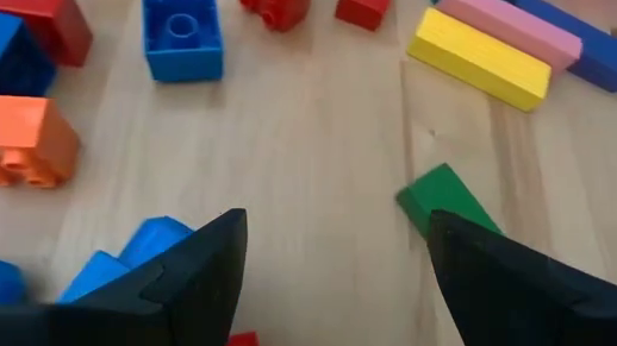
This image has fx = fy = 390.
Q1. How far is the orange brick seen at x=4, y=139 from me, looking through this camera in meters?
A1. 0.122 m.

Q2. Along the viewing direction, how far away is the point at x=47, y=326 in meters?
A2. 0.035 m.

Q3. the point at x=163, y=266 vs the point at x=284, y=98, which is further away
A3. The point at x=284, y=98.

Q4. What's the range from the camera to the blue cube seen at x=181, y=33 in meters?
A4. 0.170 m.

